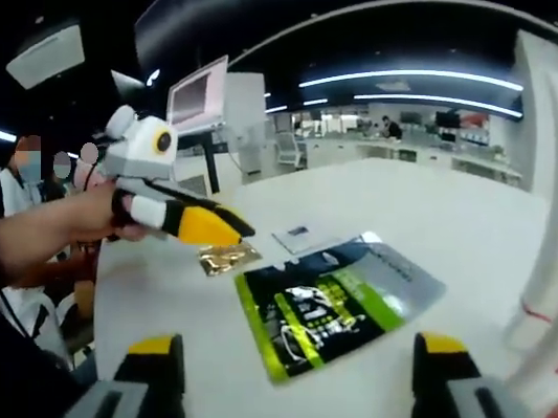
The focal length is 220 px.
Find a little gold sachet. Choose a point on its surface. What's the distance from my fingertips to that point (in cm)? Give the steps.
Where the fingertips would meet: at (313, 332), depth ~ 12.8 cm
Little gold sachet: at (225, 258), depth ~ 23.9 cm
Forward = object depth - fingertip depth = 23.9 - 12.8 = 11.1 cm
Right of the fingertips ~ -9.0 cm
Down from the fingertips ~ -3.8 cm
Straight-line distance = sqrt(forward**2 + right**2 + down**2) = sqrt(11.1**2 + (-9.0)**2 + (-3.8)**2) = 14.8 cm
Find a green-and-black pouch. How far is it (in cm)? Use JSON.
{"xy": [328, 304], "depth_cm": 16.6}
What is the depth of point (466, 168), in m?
1.685
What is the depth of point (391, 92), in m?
3.492
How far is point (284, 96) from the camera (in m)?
4.383
